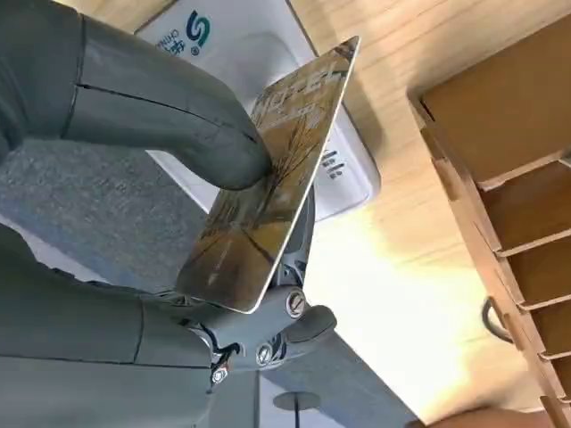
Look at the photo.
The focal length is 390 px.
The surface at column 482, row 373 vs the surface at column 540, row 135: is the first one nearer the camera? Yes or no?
No.

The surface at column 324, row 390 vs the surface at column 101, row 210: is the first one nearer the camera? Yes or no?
No.

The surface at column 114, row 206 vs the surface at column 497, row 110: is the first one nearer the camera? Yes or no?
No.

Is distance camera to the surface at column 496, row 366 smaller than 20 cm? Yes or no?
No.

